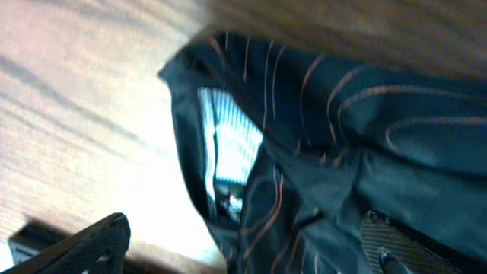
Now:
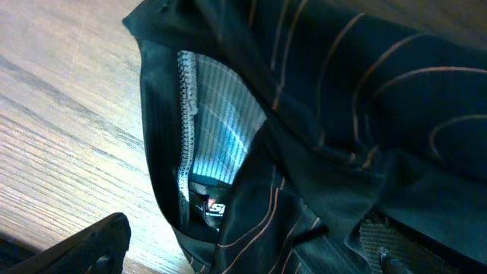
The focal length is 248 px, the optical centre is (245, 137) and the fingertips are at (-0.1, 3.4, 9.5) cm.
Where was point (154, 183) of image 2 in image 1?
[187, 187]
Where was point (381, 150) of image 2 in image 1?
[350, 149]
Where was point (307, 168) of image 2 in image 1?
[295, 169]
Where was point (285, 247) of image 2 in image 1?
[294, 230]
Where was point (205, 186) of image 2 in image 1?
[226, 185]
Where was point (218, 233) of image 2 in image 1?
[239, 222]
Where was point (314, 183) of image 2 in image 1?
[303, 179]
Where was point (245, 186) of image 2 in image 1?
[255, 184]
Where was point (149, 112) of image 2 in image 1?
[180, 134]
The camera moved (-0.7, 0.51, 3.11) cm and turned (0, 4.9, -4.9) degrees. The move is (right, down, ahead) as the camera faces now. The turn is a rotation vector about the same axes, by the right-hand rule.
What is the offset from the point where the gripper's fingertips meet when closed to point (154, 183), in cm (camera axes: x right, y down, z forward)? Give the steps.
Same point in image 1: (187, 187)
Lens distortion: small
With the camera's turn undone = (187, 187) rotated by (0, -4.9, 4.9) degrees = (160, 182)
Parallax in x = 160 - 154 = 6 px, too small to triangulate
Depth by eye ≈ 12.4 cm
Right of the camera = (x - centre x) · depth / focal length = (154 - 245) · 12.4 / 248 = -4.6 cm
Down from the camera = (y - centre y) · depth / focal length = (183 - 137) · 12.4 / 248 = 2.3 cm
From the fingertips = (right, down, depth) - fingertips = (-4.6, 2.3, 12.4) - (-0.1, 3.4, 9.5) = (-4.5, -1.1, 2.9) cm
Between the fingers? no
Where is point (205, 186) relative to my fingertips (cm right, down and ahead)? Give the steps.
Same point in image 1: (226, 185)
Lens distortion: small
With the camera's turn undone = (226, 185) rotated by (0, -4.9, 4.9) degrees = (200, 183)
Parallax in x = 200 - 205 = -5 px, too small to triangulate
Depth by eye ≈ 12.2 cm
Right of the camera = (x - centre x) · depth / focal length = (205 - 245) · 12.2 / 248 = -2.0 cm
Down from the camera = (y - centre y) · depth / focal length = (186 - 137) · 12.2 / 248 = 2.4 cm
From the fingertips = (right, down, depth) - fingertips = (-2.0, 2.4, 12.2) - (-0.1, 3.4, 9.5) = (-1.9, -1.0, 2.7) cm
Between the fingers? no
